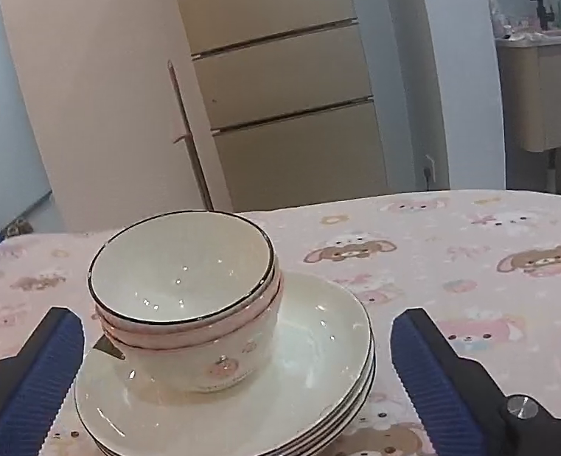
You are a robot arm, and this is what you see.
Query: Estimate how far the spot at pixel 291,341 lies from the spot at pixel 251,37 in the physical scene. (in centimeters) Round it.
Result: 112 centimeters
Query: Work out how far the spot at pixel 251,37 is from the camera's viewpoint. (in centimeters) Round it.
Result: 125 centimeters
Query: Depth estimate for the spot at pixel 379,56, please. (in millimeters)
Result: 1756 millimeters
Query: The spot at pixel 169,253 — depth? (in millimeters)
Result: 308 millimeters
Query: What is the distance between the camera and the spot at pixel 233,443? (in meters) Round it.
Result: 0.24 meters
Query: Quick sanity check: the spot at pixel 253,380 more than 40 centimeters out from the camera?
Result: no
